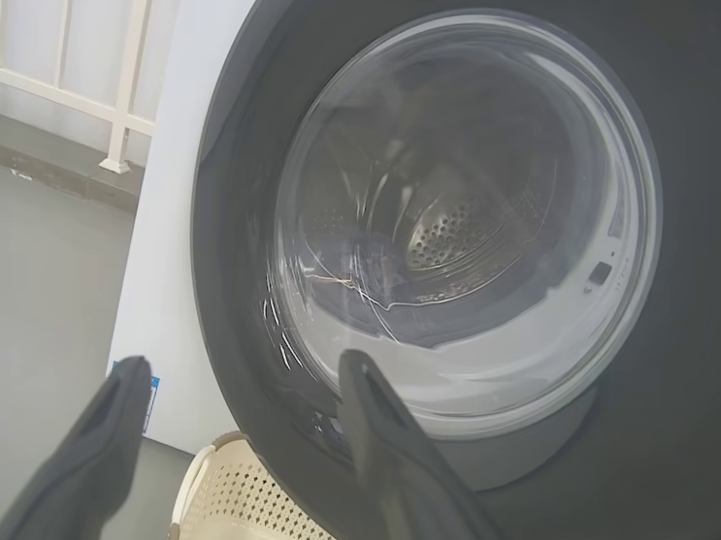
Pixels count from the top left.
In three-dimensional space, how far apart are pixel (311,195) and pixel (88,56)?
87.2 cm.
Range to pixel (81,202)?
105.1 cm.
Which has the lower depth value, pixel (234,535) or pixel (259,121)?
Pixel (259,121).
Judging from the image, how far is pixel (14,348) from pixel (234,535)?
43.4 cm.
